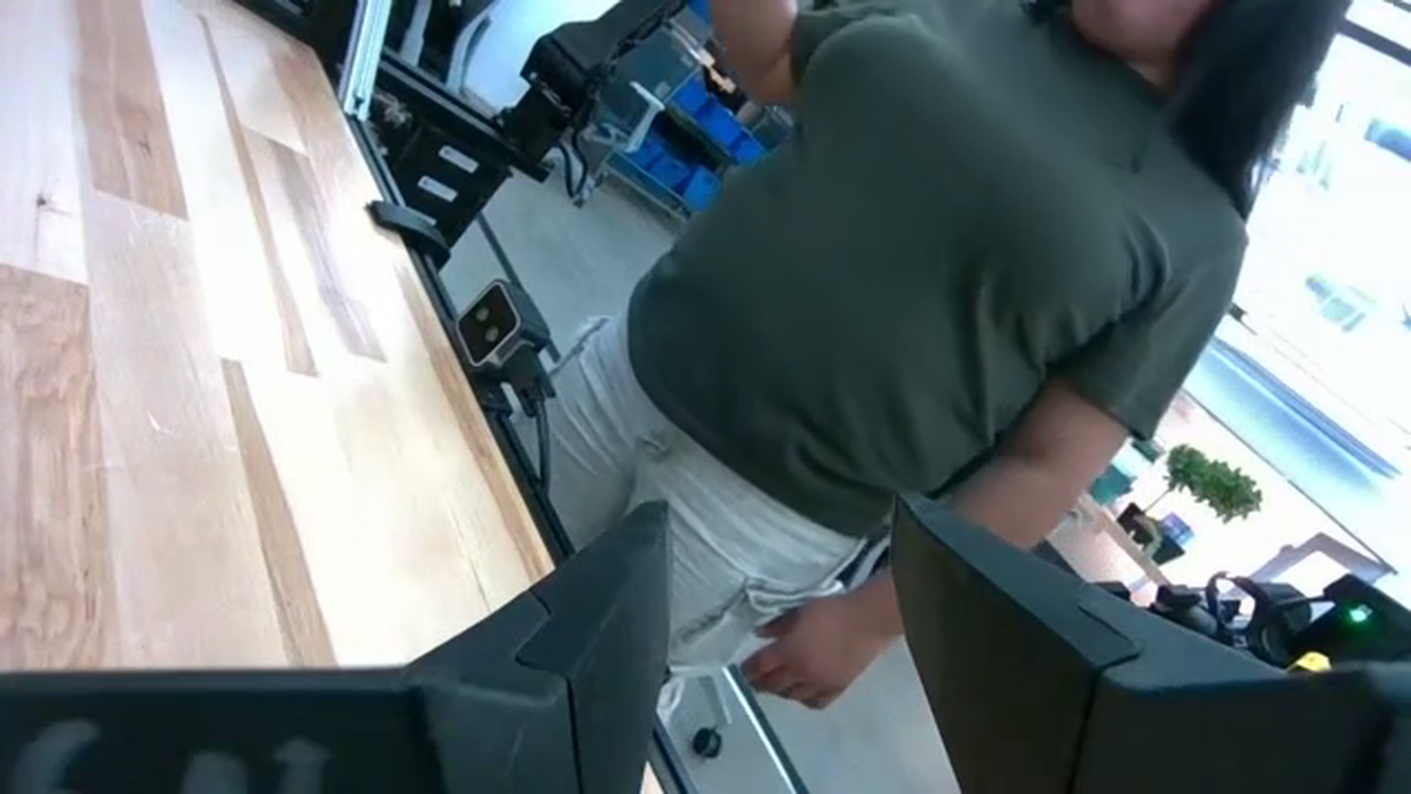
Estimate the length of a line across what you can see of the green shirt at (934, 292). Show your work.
Real size ≈ 41.4 cm
Endpoints: (802, 512), (1084, 45)
Apparent size = √((1084 - 802)² + (512 - 45)²) = 546 px
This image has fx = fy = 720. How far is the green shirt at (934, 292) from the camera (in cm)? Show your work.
Distance = focal length × real size / apparent size = 720 × 41.4 / 546 = 54.6 cm
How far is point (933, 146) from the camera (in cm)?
50.7
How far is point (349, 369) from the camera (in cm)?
34.1
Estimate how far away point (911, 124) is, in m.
0.513
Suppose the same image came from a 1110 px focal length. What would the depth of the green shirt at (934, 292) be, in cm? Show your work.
Distance = focal length × real size / apparent size = 1110 × 41.4 / 546 = 84.2 cm
